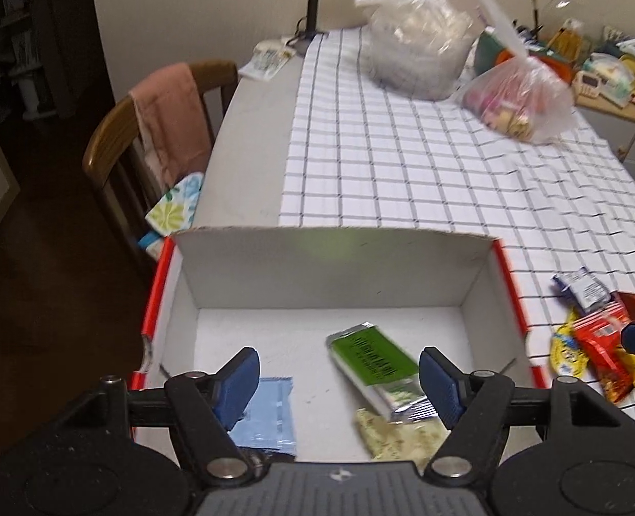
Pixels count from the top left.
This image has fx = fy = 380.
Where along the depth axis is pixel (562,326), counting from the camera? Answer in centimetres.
It's about 35.2 cm away.
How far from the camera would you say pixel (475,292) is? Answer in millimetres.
Maybe 340 mm.
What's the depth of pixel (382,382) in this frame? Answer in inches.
Looks like 10.9 in.
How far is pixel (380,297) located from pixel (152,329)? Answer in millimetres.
About 211 mm, straight-line.
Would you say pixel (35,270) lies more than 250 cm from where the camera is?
no
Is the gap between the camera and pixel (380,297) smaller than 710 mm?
yes
